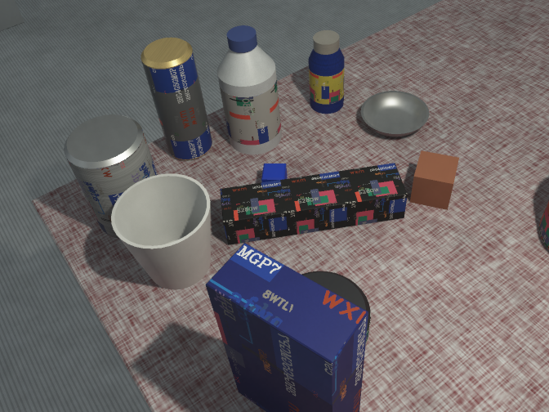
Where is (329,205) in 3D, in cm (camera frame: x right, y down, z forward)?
(5.4, 0.0, 54.5)

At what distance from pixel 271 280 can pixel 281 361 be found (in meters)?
0.053

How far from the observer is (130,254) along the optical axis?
57.2 centimetres

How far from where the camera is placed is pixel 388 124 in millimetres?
666

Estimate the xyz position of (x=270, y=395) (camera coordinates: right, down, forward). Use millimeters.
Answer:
(-3, 140, 416)

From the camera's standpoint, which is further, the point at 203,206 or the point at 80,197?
the point at 80,197

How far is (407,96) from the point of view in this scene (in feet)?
2.225

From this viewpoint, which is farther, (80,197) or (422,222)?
(80,197)

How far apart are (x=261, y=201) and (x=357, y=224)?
101 mm

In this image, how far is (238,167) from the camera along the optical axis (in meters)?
0.643

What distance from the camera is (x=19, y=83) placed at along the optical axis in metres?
2.395

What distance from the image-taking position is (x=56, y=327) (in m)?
1.589

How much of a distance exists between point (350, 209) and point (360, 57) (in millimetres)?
301

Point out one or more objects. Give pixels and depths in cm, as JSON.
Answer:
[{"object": "bottle", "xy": [249, 94], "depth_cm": 59.1}, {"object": "can", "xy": [177, 96], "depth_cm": 58.6}, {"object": "block", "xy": [434, 180], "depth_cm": 55.4}, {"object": "box", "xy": [287, 336], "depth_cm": 31.8}]

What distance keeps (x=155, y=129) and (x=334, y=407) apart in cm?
188.3

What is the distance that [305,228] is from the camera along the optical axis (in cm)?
56.6

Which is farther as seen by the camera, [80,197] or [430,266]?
[80,197]

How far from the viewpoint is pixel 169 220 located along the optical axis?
55.8 centimetres
